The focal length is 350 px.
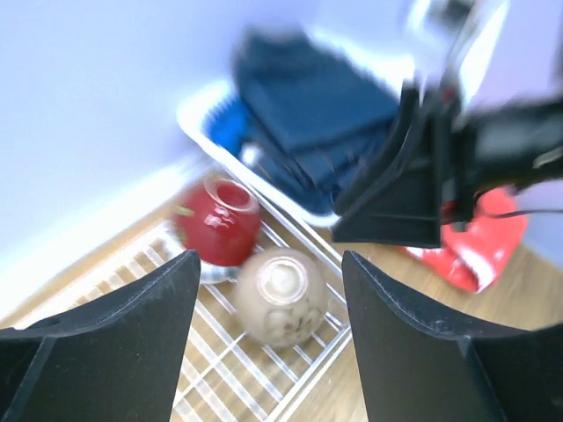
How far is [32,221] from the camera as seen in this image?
16.03 inches

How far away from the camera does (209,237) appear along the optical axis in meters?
0.387

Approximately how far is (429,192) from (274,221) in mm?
324

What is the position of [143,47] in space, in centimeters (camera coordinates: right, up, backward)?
(-15.4, 18.4, -37.6)

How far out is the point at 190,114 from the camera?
503 mm

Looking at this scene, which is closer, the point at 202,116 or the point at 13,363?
the point at 13,363

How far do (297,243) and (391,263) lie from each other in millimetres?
150

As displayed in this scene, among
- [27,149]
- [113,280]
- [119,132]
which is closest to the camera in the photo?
[27,149]

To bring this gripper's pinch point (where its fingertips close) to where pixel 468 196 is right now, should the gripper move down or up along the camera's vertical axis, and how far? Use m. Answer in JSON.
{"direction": "up", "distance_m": 0.031}

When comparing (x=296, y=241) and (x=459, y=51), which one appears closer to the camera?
(x=459, y=51)

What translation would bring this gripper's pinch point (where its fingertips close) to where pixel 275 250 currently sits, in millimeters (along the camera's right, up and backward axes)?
(-3, -21, -244)

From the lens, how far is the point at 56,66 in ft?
1.026

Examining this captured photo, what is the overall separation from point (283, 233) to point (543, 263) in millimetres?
452

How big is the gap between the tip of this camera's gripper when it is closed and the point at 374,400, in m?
0.069

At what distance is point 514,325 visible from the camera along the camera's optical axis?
51.5 cm

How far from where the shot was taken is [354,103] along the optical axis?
1.781 ft

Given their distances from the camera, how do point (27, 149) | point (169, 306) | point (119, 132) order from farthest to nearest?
point (119, 132)
point (27, 149)
point (169, 306)

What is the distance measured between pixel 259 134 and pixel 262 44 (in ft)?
0.474

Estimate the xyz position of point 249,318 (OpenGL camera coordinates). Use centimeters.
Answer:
(-3.7, -11.0, -36.8)

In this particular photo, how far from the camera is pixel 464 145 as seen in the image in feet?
0.707

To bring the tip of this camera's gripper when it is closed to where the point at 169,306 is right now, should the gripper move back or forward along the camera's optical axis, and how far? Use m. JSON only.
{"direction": "back", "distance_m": 0.037}

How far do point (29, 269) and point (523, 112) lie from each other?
55.0 cm

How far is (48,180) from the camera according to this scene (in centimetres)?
38.9

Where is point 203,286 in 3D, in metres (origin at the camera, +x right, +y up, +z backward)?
(-0.109, -0.096, -0.469)

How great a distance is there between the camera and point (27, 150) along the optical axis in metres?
0.344

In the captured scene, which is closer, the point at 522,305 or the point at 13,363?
the point at 13,363
